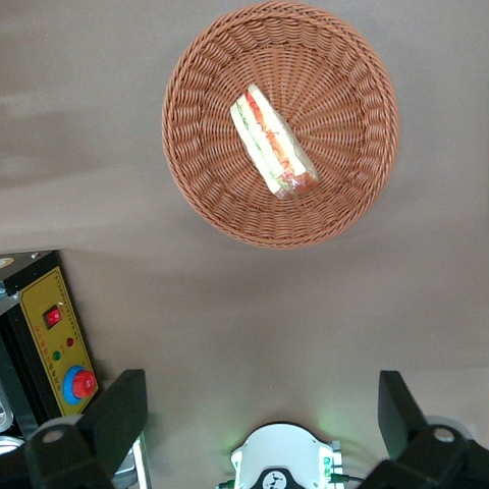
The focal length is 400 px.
Compared with the jaws, is the basket at pixel (342, 91) on the left or the right? Return JSON. -> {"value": "right"}
What advance is still needed to bring the fingertips level with the sandwich at pixel (274, 142), in centimeters? Return JSON. -> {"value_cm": 31.2}
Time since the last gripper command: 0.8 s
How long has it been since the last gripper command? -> It has been 0.8 s since the last gripper command.
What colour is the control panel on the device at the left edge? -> Yellow
Up-down offset from the TCP line to the basket at pixel (342, 91), per the wrist camera, in centimeters? Return JSON. Positive means up. -> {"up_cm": 19.6}
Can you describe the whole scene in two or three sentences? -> A round woven item holding a wrapped piece of food rests on a plain grey surface. At the left edge is a black device with a yellow control panel, and dark gripper fingers reach in from the bottom corners. A white rounded device sits between the fingers at the bottom.
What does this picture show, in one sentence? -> It shows a robot gripper's view of a grey surface with a wrapped sandwich in a round wicker basket, alongside some equipment.
